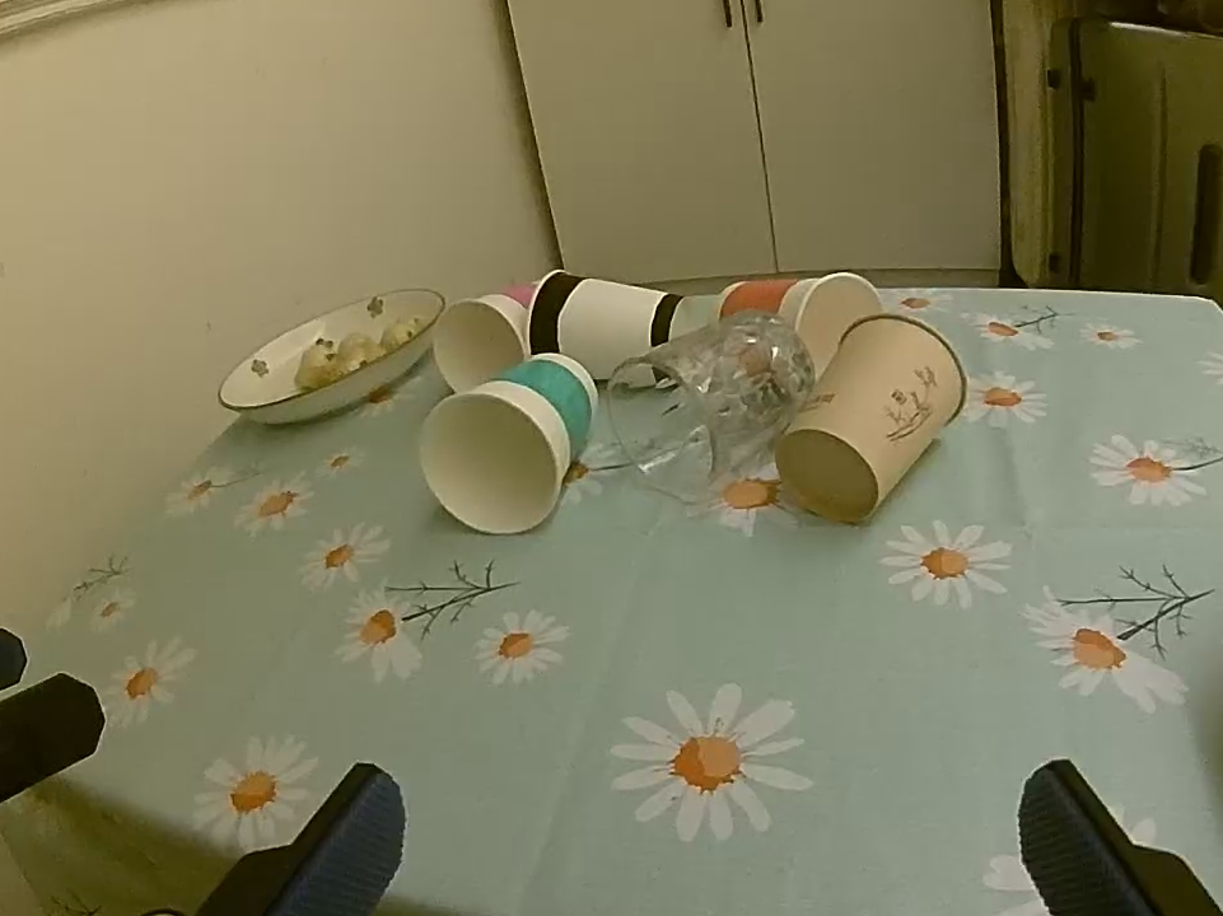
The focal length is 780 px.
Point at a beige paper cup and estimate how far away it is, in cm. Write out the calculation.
Pixel: (895, 383)
Edge pixels: (819, 386), (923, 451)
Span in pixels = sqrt((923 - 819)^2 + (451 - 386)^2) = 123 px
True span ≈ 5.3 cm
Depth = focal length * true span / span in pixels = 780 * 5.3 / 123 = 33.6 cm
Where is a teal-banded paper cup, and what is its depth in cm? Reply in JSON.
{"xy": [499, 447], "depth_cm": 35.5}
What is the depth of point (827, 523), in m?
0.346
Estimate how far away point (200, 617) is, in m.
0.364
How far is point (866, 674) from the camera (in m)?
0.276
